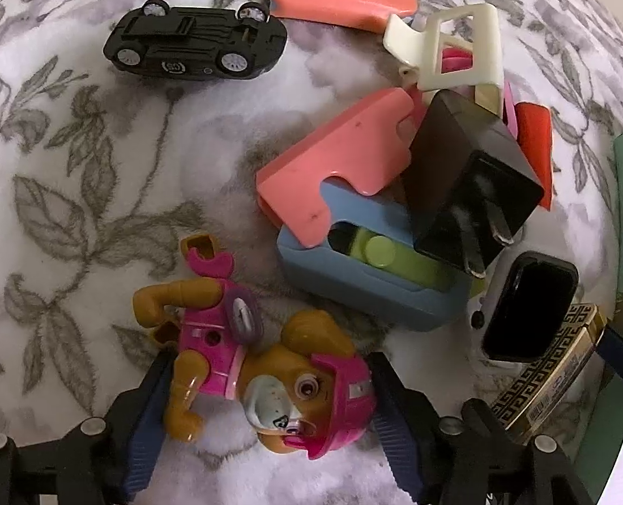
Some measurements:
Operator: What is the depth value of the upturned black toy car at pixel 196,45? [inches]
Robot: 4
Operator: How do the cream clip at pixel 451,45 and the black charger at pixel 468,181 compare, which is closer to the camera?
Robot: black charger
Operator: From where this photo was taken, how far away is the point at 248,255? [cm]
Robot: 12
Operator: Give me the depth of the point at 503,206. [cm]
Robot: 8
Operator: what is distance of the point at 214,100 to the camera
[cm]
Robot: 13
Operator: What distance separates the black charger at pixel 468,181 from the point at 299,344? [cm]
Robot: 6
